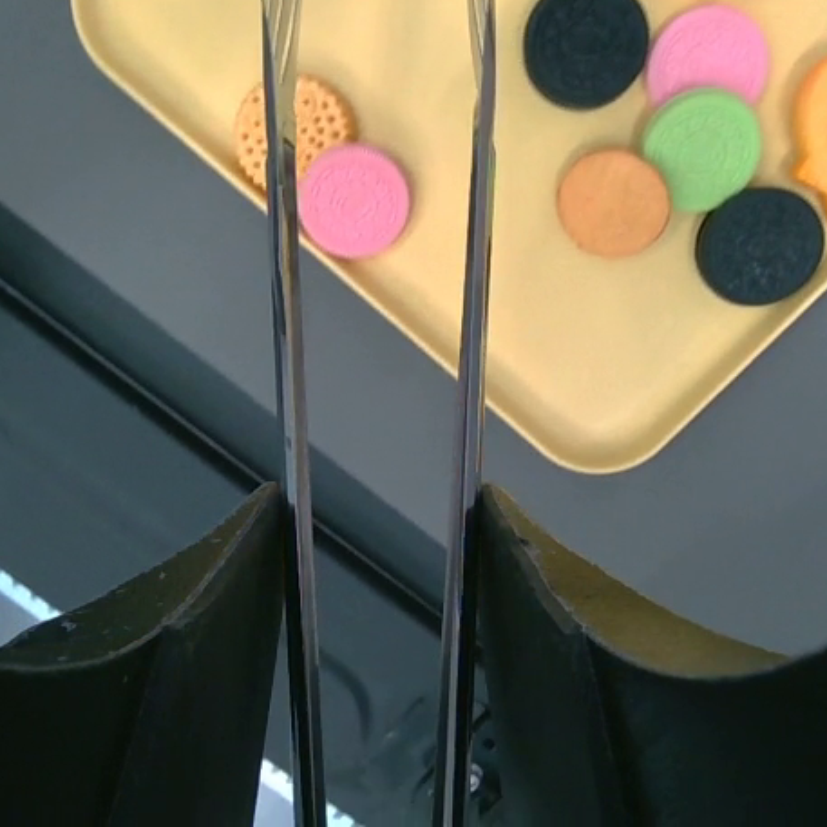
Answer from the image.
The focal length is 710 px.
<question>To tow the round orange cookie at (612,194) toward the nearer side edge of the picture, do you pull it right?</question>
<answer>Yes</answer>
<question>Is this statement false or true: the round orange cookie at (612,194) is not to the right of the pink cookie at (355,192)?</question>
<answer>False</answer>
